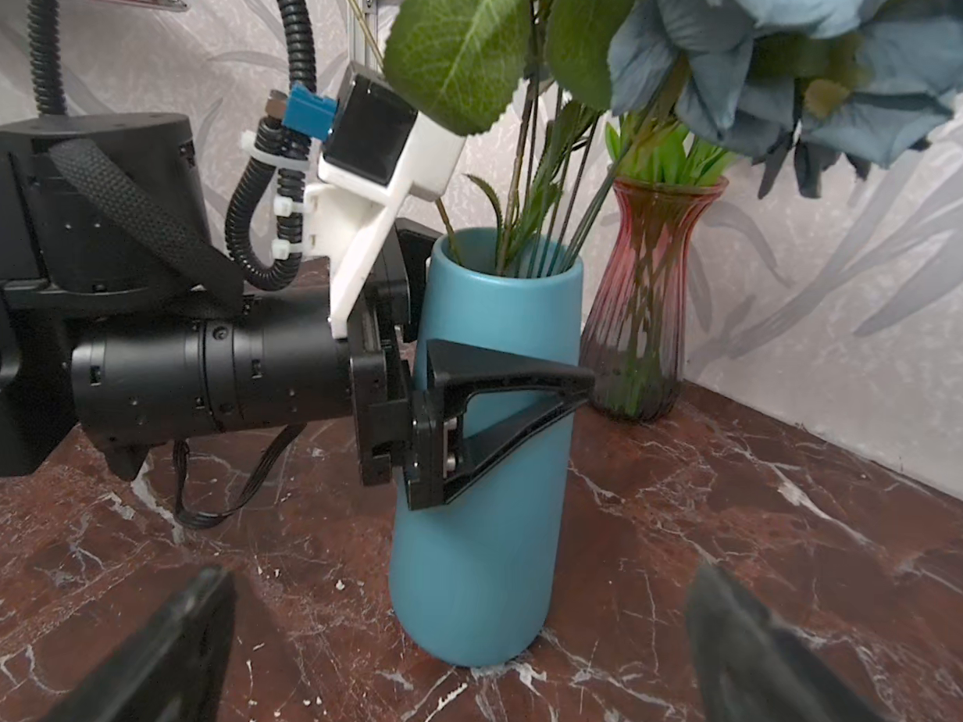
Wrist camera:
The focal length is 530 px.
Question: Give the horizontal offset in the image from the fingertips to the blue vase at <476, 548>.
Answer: 1.3 cm right.

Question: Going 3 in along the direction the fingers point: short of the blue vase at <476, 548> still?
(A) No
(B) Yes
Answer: B

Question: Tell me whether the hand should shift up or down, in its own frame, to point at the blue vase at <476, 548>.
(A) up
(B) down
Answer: B

